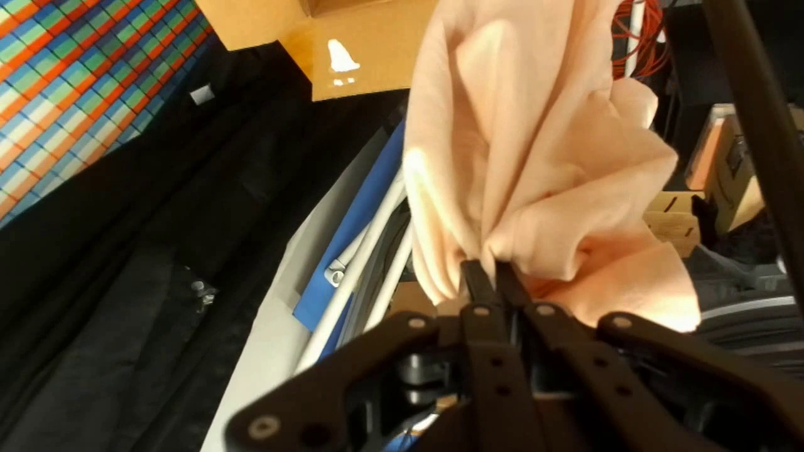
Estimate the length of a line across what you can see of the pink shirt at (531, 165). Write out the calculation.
Physical span ≈ 9.7 cm
Edges: (403, 165), (675, 165)
Span in pixels = 675 − 403 = 272 px
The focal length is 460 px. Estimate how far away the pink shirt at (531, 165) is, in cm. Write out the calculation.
Distance = focal length × physical span / span in pixels = 460 × 9.7 / 272 = 16.4 cm
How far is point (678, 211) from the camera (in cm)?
140.3
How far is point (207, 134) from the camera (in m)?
0.815
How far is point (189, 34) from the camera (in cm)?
95.9
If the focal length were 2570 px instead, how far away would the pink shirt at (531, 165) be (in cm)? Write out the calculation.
Distance = focal length × physical span / span in pixels = 2570 × 9.7 / 272 = 91.7 cm
